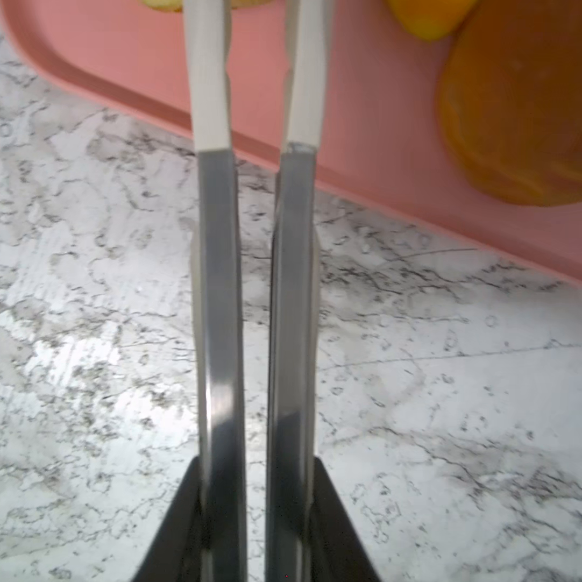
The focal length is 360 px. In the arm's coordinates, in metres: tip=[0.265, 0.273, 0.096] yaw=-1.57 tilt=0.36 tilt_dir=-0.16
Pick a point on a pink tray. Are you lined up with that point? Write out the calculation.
Pink tray: pixel (105, 47)
Going straight down, the gripper lands at: (246, 363)
Gap right in the picture ≈ -0.058 m
Gap up in the picture ≈ 0.132 m
Picture right, in the arm's axes = (cos(yaw), sin(yaw)) = (cos(-1.57), sin(-1.57)) = (0.001, -1.000)
Picture up, in the arm's axes = (-sin(yaw), cos(yaw)) = (1.000, 0.001)
Move = gap right × picture right + gap up × picture up = -0.058 × (0.001, -1.000) + 0.132 × (1.000, 0.001) = (0.132, 0.058) m
Goal = tip + move = (0.265, 0.273) + (0.132, 0.058) = (0.397, 0.331) m
Length of the move = √(0.132² + 0.058²) = 0.144 m
Lined up (within 0.02 m)? 0.144 ≥ 0.02, so no
